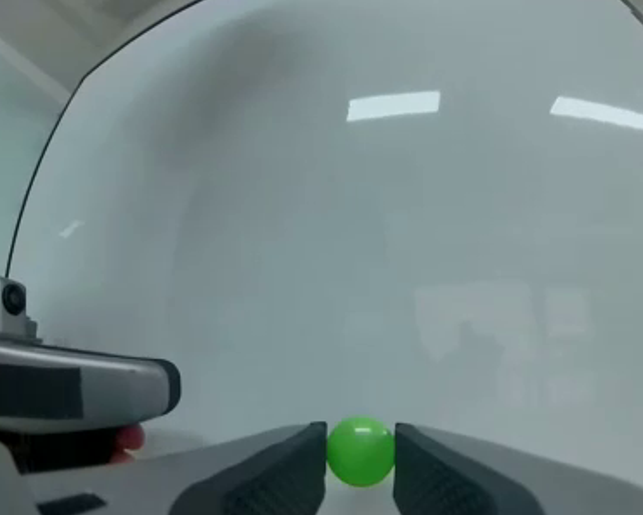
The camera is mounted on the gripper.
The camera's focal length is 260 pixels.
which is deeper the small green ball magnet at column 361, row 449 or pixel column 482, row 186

pixel column 482, row 186

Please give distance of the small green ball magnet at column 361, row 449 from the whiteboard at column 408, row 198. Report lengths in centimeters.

16.7

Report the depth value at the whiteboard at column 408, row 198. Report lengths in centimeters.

18.9

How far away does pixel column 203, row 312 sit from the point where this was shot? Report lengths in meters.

0.212

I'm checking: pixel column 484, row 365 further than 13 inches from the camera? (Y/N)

N

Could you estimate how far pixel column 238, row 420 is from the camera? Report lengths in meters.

0.184

